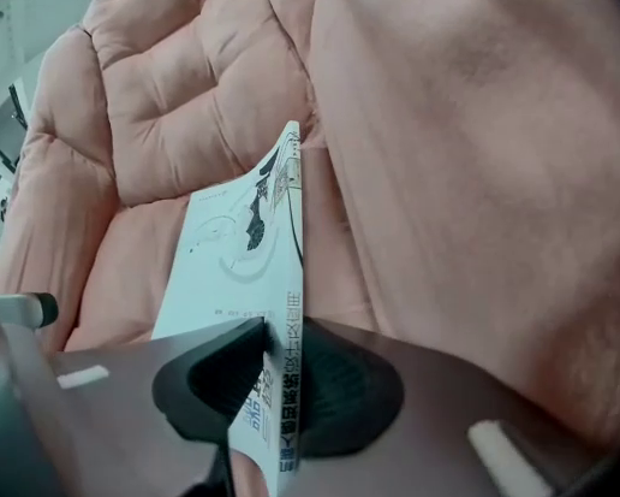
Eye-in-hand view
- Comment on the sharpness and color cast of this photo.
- Slightly soft, with a cool, greenish tint.
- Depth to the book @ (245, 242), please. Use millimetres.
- I'd say 144 mm.
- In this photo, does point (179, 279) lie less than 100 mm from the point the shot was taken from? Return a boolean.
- false
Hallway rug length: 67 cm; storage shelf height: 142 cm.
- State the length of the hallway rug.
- 67 cm
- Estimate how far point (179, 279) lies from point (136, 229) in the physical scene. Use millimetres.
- My estimate is 121 mm.
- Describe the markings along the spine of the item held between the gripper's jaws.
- The spine has a column of printed Chinese characters, some dark and some blue.
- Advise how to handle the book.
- Grip it firmly by the spine without bending the pages.
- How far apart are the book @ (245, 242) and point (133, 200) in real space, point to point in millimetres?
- Straight line: 239 mm.
